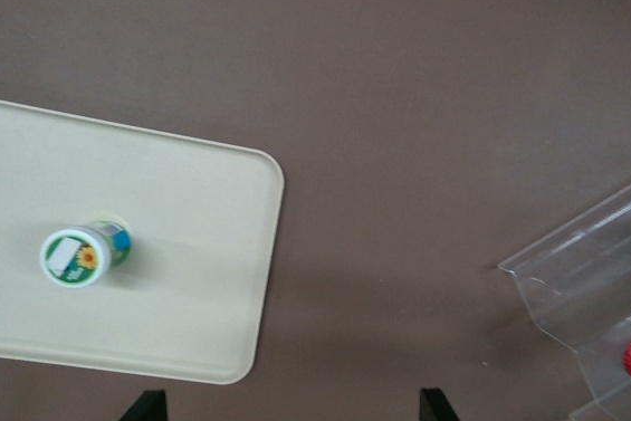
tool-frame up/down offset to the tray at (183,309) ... down by 0.062 meters
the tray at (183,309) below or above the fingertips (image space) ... above
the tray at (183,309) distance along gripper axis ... 0.322 meters
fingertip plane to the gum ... 0.228 meters
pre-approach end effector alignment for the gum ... left by 0.206 meters; up by 0.014 meters
